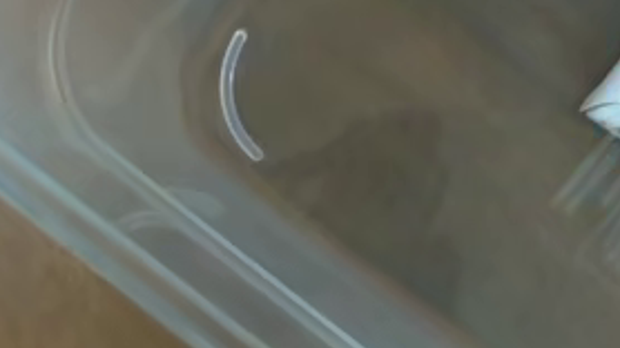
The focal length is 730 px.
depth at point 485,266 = 17 centimeters
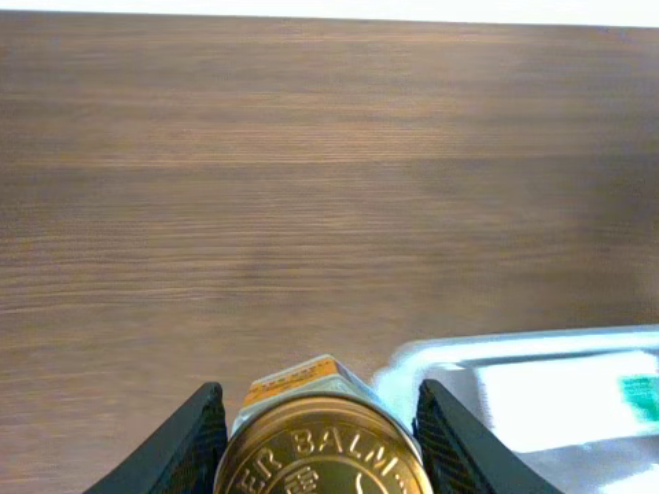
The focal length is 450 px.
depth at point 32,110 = 34 centimeters
